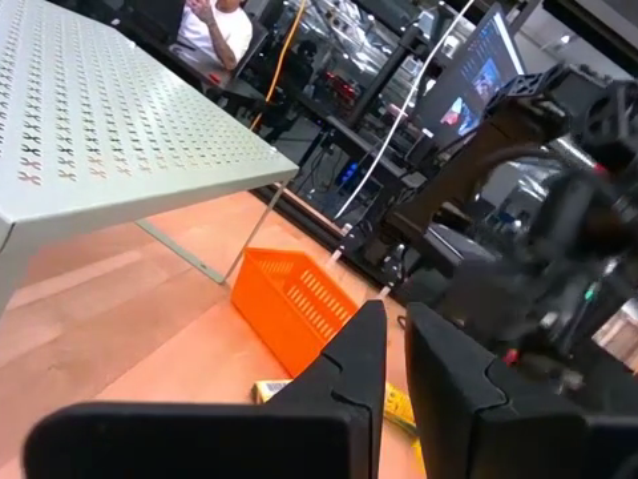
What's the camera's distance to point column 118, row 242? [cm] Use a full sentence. The z-distance from the camera to point column 118, row 242 is 42.7 cm.
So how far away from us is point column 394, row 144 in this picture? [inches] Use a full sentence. Looking through the camera, point column 394, row 144 is about 53.6 in away.
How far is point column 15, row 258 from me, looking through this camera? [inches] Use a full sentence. Point column 15, row 258 appears at a camera distance of 5.2 in.
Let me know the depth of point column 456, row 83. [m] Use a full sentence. Point column 456, row 83 sits 1.272 m from the camera.
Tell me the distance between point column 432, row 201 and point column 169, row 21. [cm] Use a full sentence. The vector from point column 432, row 201 to point column 169, row 21 has a length of 233.3 cm.
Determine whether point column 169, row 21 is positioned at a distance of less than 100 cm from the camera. Nope
